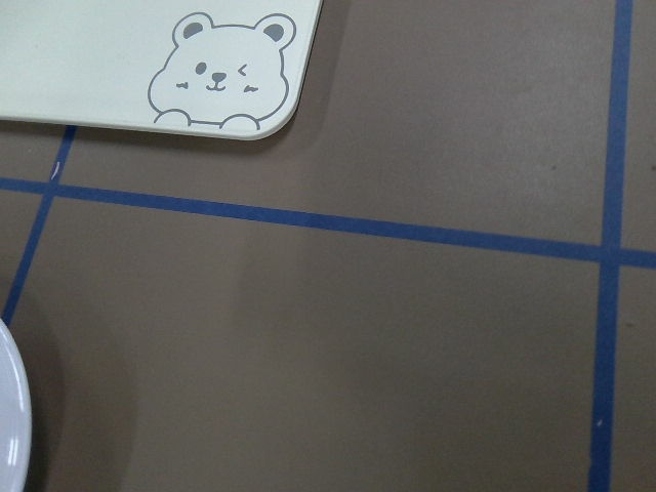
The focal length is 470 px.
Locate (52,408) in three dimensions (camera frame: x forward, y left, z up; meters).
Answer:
(0.318, 0.186, -0.110)

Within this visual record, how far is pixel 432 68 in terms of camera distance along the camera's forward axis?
32.4 cm

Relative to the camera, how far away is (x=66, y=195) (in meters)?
0.36

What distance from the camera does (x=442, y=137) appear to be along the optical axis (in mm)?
309

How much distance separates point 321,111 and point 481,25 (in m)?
0.12

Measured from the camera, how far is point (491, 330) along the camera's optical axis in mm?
271

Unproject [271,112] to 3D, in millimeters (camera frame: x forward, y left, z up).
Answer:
(340, 42, 95)

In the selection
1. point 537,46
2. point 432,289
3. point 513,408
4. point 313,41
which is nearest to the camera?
point 513,408

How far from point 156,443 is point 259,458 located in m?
0.07

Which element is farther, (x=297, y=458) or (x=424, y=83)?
(x=424, y=83)

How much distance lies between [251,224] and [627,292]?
229 mm

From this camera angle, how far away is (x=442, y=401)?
0.875 ft

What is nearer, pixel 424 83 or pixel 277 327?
pixel 277 327

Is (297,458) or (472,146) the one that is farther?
(472,146)

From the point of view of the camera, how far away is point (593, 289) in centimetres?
26.5

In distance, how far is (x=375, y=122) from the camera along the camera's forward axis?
0.32 m

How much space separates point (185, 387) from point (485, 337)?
187mm

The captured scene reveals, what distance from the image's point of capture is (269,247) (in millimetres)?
314

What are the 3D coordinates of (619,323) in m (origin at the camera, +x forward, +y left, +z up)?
(0.258, -0.158, -0.043)

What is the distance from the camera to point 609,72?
29.6cm

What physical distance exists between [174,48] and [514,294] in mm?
312

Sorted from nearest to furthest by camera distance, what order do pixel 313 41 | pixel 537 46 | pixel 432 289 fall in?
pixel 432 289 < pixel 537 46 < pixel 313 41

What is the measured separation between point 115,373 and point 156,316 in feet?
0.15
